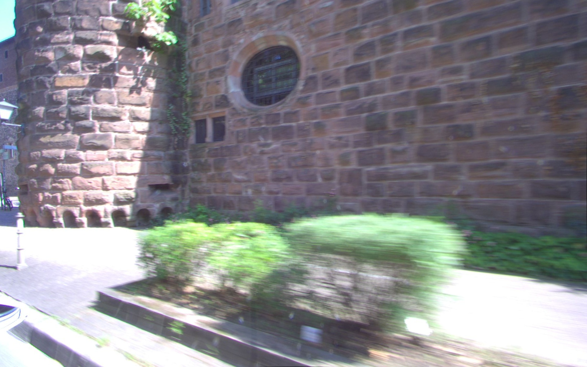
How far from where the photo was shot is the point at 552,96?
5498 mm

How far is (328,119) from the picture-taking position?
783 cm

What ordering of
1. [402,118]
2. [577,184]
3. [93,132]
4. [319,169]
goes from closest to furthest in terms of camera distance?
[577,184] → [402,118] → [319,169] → [93,132]

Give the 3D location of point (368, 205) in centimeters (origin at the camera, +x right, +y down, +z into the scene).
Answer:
(181, 38, 727)

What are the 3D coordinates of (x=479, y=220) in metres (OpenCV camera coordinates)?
(3.78, 0.61, 6.10)

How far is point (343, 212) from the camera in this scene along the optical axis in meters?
7.62

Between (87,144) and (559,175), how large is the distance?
38.6 feet

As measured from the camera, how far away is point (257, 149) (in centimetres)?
904

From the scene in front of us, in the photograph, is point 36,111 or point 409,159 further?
point 36,111

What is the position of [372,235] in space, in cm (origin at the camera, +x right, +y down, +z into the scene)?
(164, 92, 623)

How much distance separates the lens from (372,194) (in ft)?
23.7

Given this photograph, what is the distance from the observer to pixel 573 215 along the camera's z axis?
17.4 feet

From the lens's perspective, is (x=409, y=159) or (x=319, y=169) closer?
(x=409, y=159)

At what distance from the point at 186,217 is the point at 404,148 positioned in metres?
6.18

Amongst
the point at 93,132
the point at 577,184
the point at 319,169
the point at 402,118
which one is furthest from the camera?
the point at 93,132

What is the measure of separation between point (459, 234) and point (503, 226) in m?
1.23

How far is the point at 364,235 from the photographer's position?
6.21 meters

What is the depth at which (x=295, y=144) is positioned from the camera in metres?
8.28

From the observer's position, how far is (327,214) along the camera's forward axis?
6.97 meters

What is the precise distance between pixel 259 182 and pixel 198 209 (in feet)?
6.40

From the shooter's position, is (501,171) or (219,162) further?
(219,162)

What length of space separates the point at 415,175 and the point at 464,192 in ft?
3.31

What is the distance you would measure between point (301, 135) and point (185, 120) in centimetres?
459
